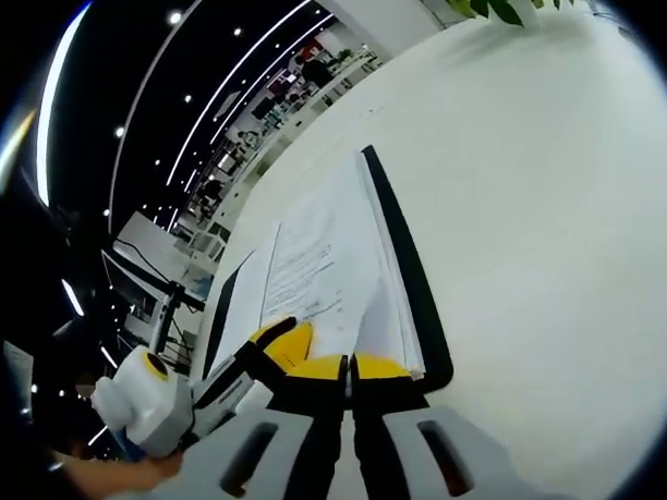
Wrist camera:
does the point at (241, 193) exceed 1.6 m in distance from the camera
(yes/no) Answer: yes
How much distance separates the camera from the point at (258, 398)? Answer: Close to 0.189 m.
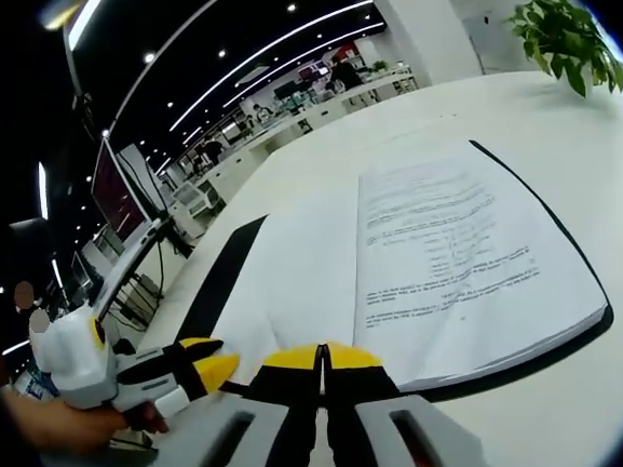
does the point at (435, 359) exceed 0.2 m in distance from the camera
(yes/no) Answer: no
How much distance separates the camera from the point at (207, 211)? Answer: Close to 3.034 m.
